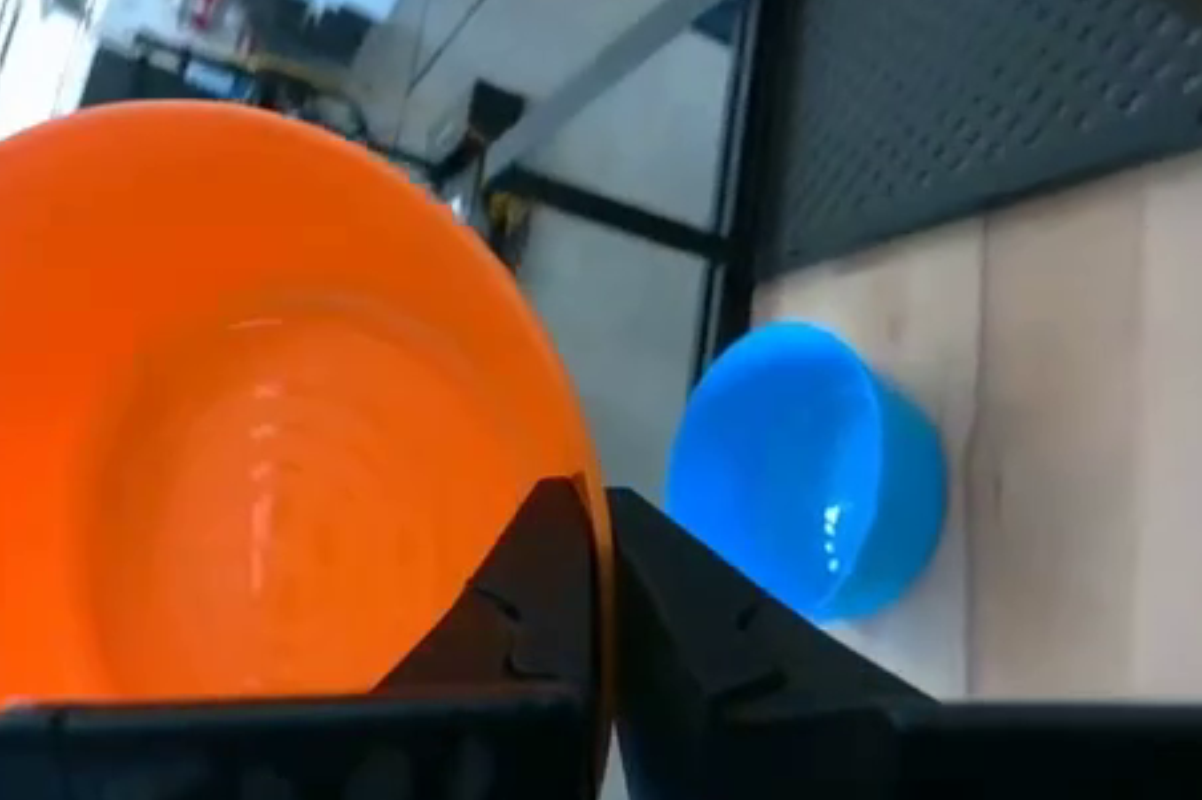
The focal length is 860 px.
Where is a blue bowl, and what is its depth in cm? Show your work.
Location: (809, 466)
Edges: (700, 384), (925, 564)
Span in pixels = sqrt((925 - 700)**2 + (564 - 384)**2) = 288 px
True span ~ 11.2 cm
Depth = focal length * true span / span in pixels = 860 * 11.2 / 288 = 33.4 cm
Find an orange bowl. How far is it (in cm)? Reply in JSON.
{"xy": [163, 418], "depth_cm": 14.4}
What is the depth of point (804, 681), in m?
0.061
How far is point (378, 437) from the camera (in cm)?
13.7
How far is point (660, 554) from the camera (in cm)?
8.5
